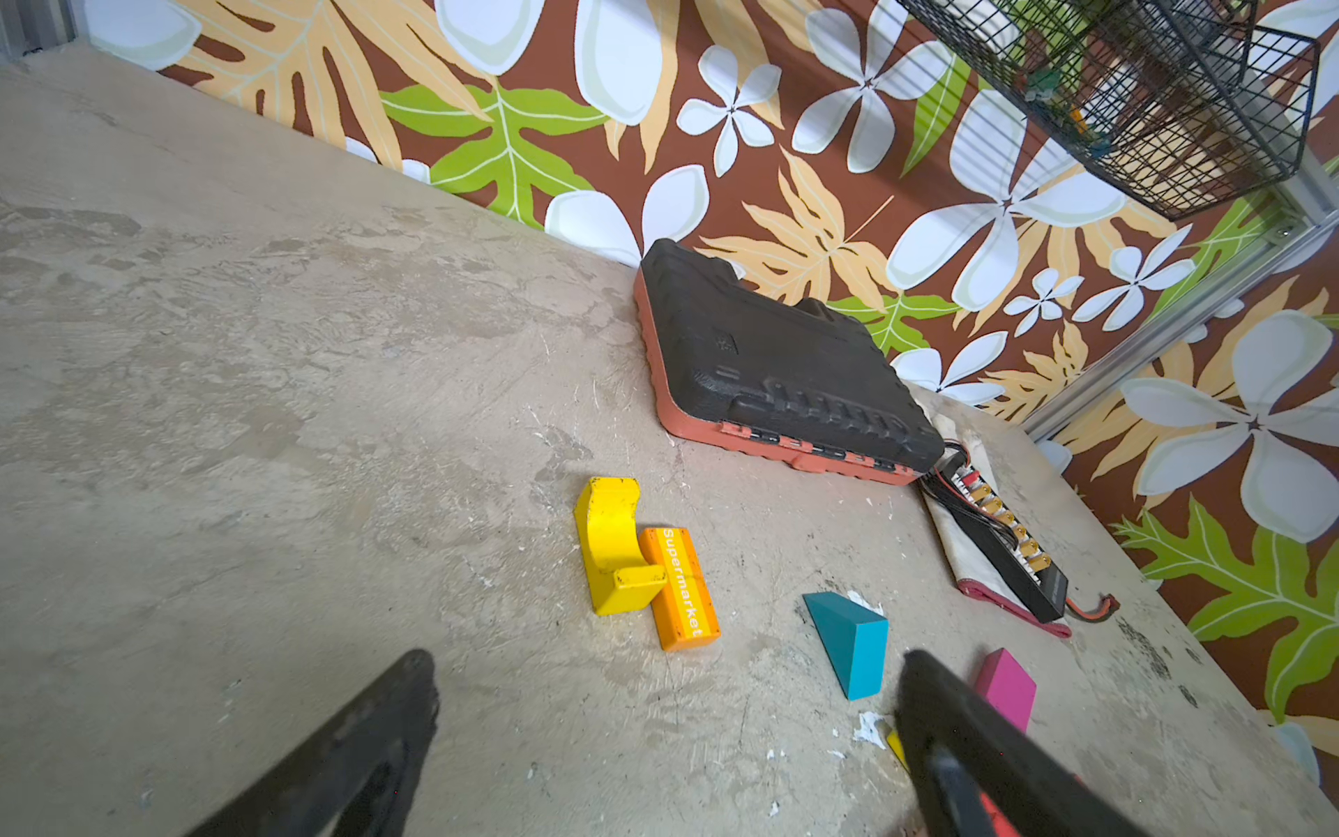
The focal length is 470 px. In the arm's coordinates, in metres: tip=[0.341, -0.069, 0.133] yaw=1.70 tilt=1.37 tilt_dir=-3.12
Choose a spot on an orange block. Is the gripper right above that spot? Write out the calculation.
Orange block: at (681, 605)
Where the gripper would land: (508, 830)
Offset right in the picture: about 0.062 m
Offset up in the picture: about 0.085 m
Picture right, in the arm's axes = (cos(yaw), sin(yaw)) = (cos(1.70), sin(1.70)) = (-0.129, 0.992)
Picture up, in the arm's axes = (-sin(yaw), cos(yaw)) = (-0.992, -0.129)
Move = offset right * picture right + offset up * picture up = 0.062 * (-0.129, 0.992) + 0.085 * (-0.992, -0.129) = (-0.092, 0.051) m
Target = tip + move = (0.341, -0.069) + (-0.092, 0.051) = (0.249, -0.018) m
Distance to move = sqrt((-0.092)^2 + 0.051^2) = 0.105 m
Lined up (within 0.02 m)? 0.105 >= 0.02, so no
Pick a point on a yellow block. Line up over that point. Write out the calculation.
Yellow block: at (625, 579)
Where the gripper would land: (508, 830)
Offset right in the picture: about 0.026 m
Offset up in the picture: about 0.080 m
Picture right, in the arm's axes = (cos(yaw), sin(yaw)) = (cos(1.70), sin(1.70)) = (-0.129, 0.992)
Picture up, in the arm's axes = (-sin(yaw), cos(yaw)) = (-0.992, -0.129)
Move = offset right * picture right + offset up * picture up = 0.026 * (-0.129, 0.992) + 0.080 * (-0.992, -0.129) = (-0.083, 0.015) m
Target = tip + move = (0.341, -0.069) + (-0.083, 0.015) = (0.258, -0.054) m
Distance to move = sqrt((-0.083)^2 + 0.015^2) = 0.084 m
Lined up before the move (within 0.02 m)? 0.084 >= 0.02, so no
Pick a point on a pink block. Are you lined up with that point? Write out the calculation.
Pink block: at (1006, 687)
Where the gripper would land: (508, 830)
Offset right in the picture: about 0.304 m
Offset up in the picture: about 0.087 m
Picture right, in the arm's axes = (cos(yaw), sin(yaw)) = (cos(1.70), sin(1.70)) = (-0.129, 0.992)
Picture up, in the arm's axes = (-sin(yaw), cos(yaw)) = (-0.992, -0.129)
Move = offset right * picture right + offset up * picture up = 0.304 * (-0.129, 0.992) + 0.087 * (-0.992, -0.129) = (-0.126, 0.290) m
Target = tip + move = (0.341, -0.069) + (-0.126, 0.290) = (0.215, 0.221) m
Distance to move = sqrt((-0.126)^2 + 0.290^2) = 0.316 m
Lined up (within 0.02 m)? 0.316 >= 0.02, so no
